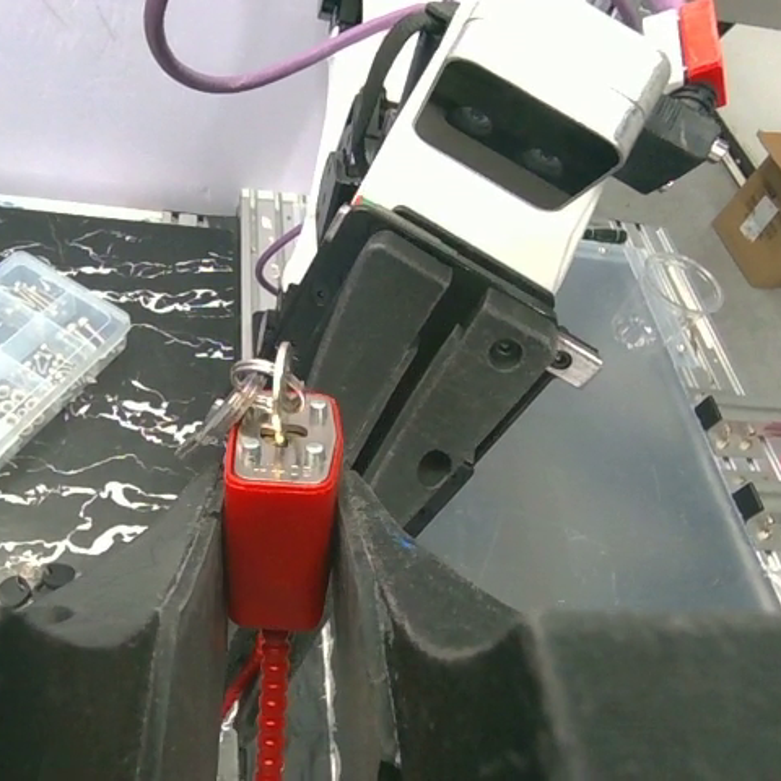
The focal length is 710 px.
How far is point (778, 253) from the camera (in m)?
2.175
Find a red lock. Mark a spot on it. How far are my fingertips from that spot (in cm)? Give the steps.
Where the fingertips would meet: at (280, 481), depth ≈ 14.9 cm
Red lock: at (282, 471), depth ≈ 11.0 cm
Ahead = object depth - fingertip depth = 11.0 - 14.9 = -3.9 cm
Right of the fingertips ≈ 0.1 cm
Down from the fingertips ≈ -0.6 cm
Distance = sqrt(ahead^2 + right^2 + down^2) = sqrt((-3.9)^2 + 0.1^2 + (-0.6)^2) = 3.9 cm
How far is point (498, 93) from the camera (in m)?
0.140
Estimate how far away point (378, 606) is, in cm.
7.8
